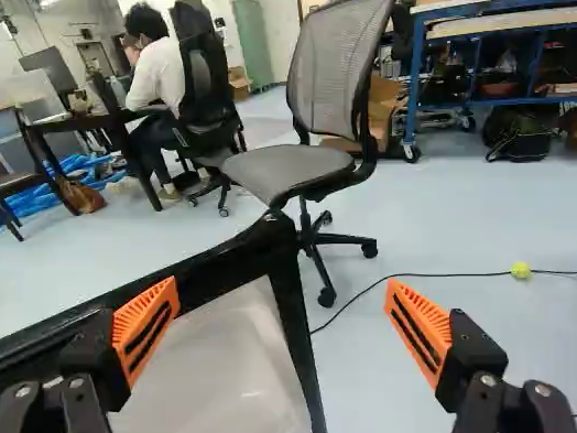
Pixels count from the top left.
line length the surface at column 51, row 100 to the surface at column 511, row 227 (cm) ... 446
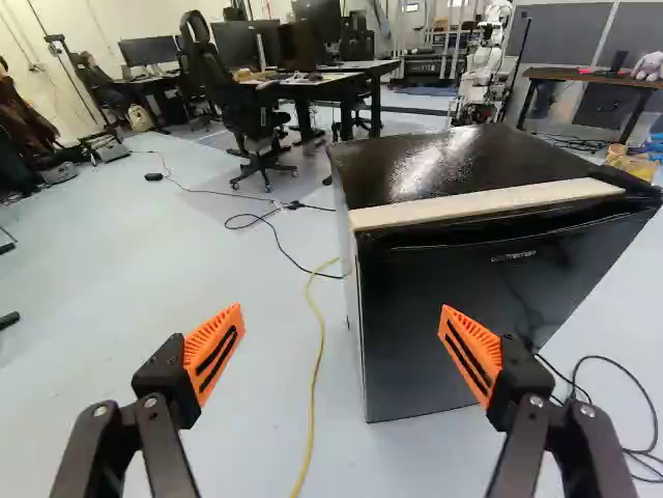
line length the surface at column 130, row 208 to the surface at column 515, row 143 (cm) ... 292
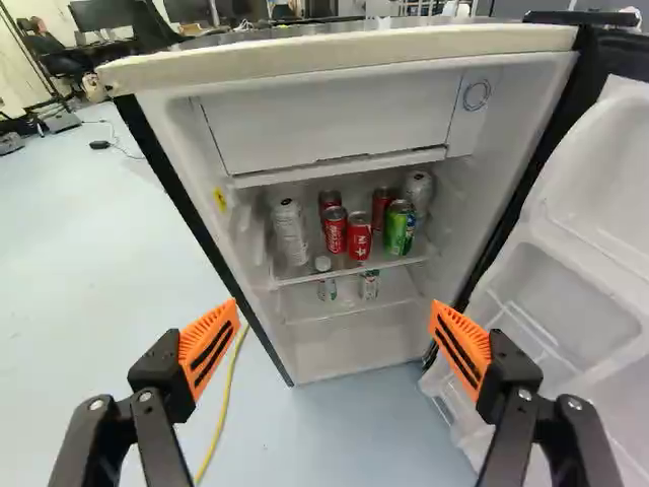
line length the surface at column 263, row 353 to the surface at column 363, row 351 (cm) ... 34
